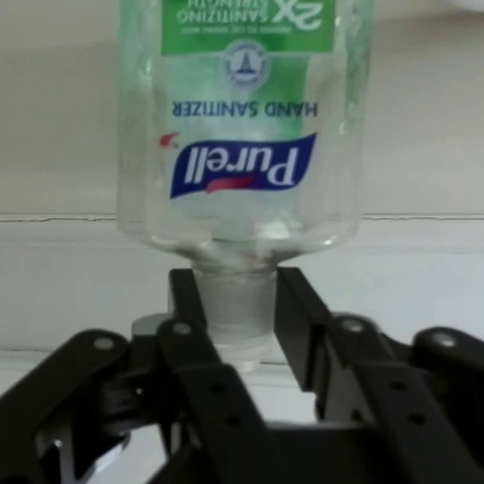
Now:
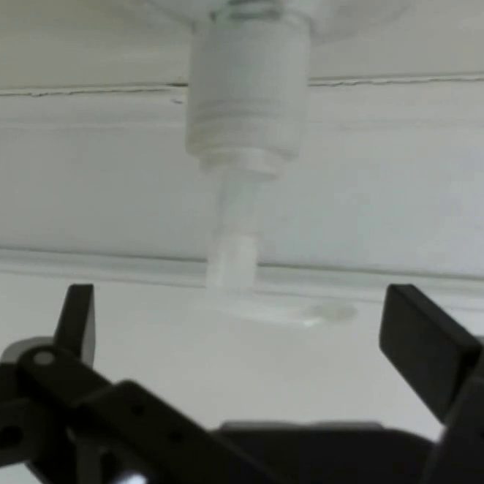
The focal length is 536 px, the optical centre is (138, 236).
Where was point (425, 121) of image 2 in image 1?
[407, 246]
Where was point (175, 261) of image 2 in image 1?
hidden
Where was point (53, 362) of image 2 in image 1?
on the gripper
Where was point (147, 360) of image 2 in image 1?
hidden
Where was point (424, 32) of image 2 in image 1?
[402, 182]
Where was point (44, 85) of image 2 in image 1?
[99, 211]
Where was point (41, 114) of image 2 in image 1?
[93, 235]
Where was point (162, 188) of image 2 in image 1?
hidden
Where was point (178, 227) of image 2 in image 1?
hidden
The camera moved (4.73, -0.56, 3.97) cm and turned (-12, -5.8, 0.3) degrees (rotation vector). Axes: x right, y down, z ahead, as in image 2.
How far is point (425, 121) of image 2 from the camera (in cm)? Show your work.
Same point in image 1: (407, 246)
Lens distortion: small
Without the rotation = (407, 246) rotated by (12, 5.8, -0.3) degrees = (485, 128)
Disparity in x = 485 - 425 = 60 px
Pixels from centre = 485 - 138 = 347 px
Depth = (focal length * move right - pixels from centre * move ahead) / disparity = (536 * 4.73 - 347 * 3.97) / 60 = (2535.28 - 1377.59) / 60 = 1157.69 / 60 = 19.3 cm
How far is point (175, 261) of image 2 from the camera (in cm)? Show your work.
Same point in image 1: hidden, so can't triangulate
Depth by eye ~ 21.8 cm
